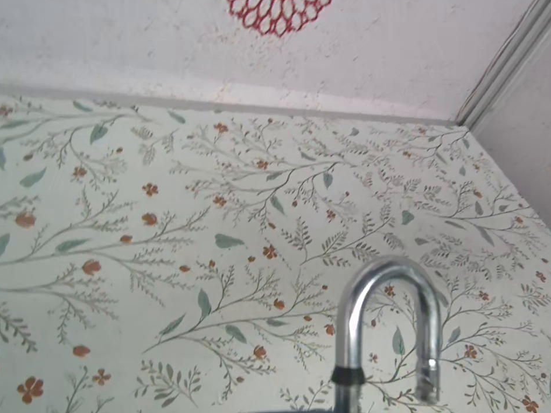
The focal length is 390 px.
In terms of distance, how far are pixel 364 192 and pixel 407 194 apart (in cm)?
7.5

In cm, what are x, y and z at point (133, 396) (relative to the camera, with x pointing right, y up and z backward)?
(-10.8, -13.7, -28.9)

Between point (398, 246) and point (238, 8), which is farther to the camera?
point (238, 8)

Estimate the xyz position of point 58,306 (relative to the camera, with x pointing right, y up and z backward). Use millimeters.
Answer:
(-177, -78, -322)

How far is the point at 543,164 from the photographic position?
2.218 feet

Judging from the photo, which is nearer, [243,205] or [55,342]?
[55,342]

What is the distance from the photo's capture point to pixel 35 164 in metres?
0.414

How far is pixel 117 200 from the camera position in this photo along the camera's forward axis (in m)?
0.411

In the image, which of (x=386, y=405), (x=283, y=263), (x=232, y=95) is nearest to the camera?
(x=386, y=405)

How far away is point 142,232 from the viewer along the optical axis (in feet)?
1.291

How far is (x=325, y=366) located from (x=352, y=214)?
206mm

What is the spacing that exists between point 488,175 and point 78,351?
0.656 metres

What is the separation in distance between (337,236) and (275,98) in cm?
26.7

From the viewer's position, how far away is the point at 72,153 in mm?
438

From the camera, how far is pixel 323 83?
0.659m

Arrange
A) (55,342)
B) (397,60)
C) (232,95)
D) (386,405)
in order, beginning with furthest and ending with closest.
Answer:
(397,60) → (232,95) → (386,405) → (55,342)

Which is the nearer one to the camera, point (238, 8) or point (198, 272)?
point (198, 272)

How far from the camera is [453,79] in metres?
0.740

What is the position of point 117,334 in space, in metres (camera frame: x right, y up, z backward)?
(-0.129, -0.100, -0.318)

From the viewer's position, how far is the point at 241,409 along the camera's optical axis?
0.303 meters

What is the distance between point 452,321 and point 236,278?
0.829 feet

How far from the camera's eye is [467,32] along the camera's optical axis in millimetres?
674

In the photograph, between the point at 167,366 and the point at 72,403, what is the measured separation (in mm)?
70
